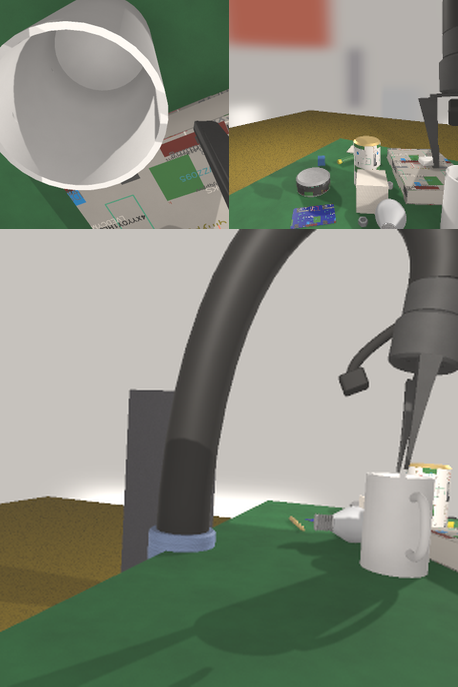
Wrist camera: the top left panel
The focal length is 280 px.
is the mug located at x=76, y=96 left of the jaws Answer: yes
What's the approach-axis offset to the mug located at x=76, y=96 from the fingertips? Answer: 9.1 centimeters
